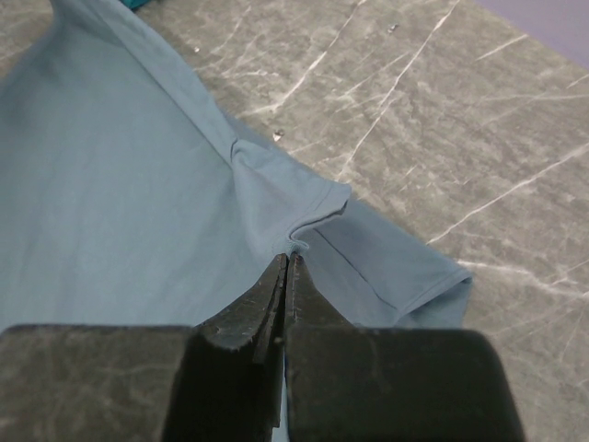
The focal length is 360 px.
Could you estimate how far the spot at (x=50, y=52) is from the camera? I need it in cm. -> 51.5 centimetres.
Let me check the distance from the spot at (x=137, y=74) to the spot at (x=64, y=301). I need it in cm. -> 30.2 centimetres.
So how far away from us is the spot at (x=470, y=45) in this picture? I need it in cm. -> 42.2 centimetres.
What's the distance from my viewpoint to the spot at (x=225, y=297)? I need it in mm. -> 386 millimetres.
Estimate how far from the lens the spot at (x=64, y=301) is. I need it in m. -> 0.413 metres.
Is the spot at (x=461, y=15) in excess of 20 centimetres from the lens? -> Yes.
